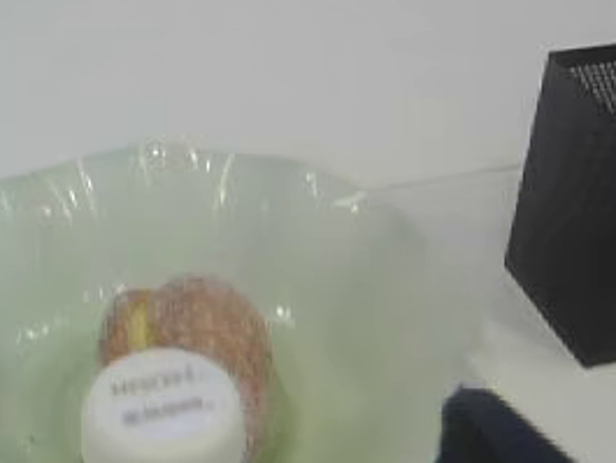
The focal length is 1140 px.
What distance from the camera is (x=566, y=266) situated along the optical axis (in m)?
0.47

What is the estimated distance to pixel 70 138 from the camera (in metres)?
0.59

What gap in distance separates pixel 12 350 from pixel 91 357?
0.03 meters

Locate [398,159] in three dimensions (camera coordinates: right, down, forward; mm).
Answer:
(46, -37, 593)

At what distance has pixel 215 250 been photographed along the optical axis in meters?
0.49

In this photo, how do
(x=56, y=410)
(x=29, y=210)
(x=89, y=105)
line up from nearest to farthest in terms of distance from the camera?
(x=56, y=410)
(x=29, y=210)
(x=89, y=105)

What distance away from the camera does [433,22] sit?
0.72 metres

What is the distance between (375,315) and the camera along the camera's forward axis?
44.9 centimetres

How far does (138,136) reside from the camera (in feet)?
1.96

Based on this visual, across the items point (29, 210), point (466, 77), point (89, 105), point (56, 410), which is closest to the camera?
point (56, 410)

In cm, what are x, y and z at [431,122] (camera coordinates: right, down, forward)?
(6.6, -5.9, 62.6)

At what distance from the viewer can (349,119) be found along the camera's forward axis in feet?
2.04

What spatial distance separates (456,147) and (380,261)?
0.547 feet

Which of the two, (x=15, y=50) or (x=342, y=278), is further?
(x=15, y=50)

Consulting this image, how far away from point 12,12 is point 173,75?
13.3cm

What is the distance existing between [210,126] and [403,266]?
19.8 centimetres

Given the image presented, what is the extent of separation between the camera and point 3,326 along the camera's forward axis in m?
0.45

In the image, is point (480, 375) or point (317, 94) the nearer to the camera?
point (480, 375)

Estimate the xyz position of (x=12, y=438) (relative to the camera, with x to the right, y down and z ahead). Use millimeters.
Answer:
(-108, 76, 415)

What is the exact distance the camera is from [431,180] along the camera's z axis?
0.58 m

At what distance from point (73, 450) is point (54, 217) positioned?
102 mm

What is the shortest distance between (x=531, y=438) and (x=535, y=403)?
1.177 feet
